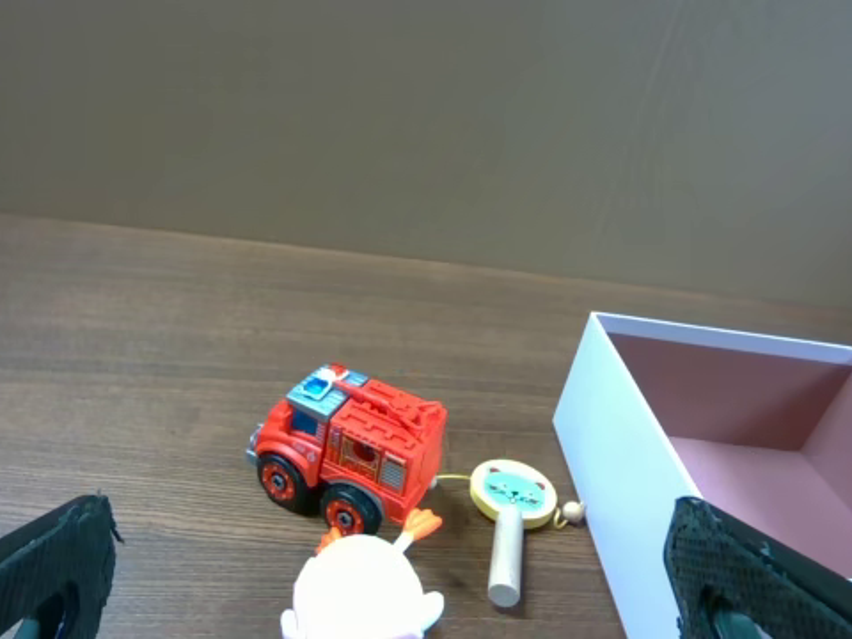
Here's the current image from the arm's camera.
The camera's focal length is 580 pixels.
> Where along the depth axis is the red toy fire truck, counting from the camera? [centimetres]
28.5 centimetres
> to point at the white toy near (362, 600) how must the gripper move in left right and up down
[centimetres]
Left: 1.1 centimetres / down: 12.3 centimetres
> I need the approach-axis distance from the fingertips to the white toy near (362, 600). [centimetres]
8.1 centimetres
> lateral delta fingertips to the red toy fire truck
[centimetres]
Left: 2.3 centimetres
